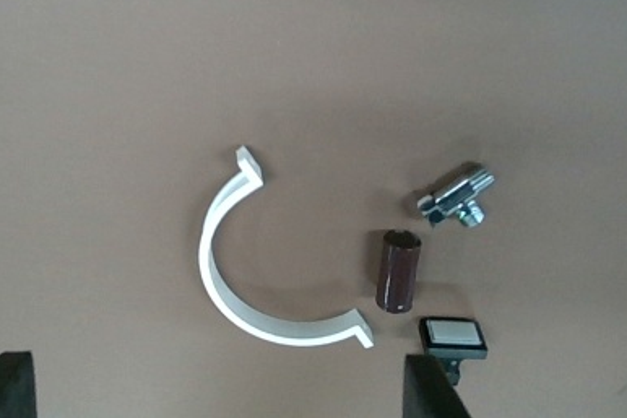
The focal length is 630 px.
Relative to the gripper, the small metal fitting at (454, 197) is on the right.
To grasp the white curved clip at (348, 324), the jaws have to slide right.
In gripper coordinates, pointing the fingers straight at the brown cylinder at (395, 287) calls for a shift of 12 centimeters right and 7 centimeters down.
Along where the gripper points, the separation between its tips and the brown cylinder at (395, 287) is 33 centimeters.
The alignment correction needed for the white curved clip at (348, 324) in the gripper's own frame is 8 centimeters right and 11 centimeters down.
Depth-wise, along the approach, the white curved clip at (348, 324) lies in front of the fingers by 35 centimeters.
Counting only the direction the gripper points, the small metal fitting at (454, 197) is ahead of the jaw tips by 31 centimeters.
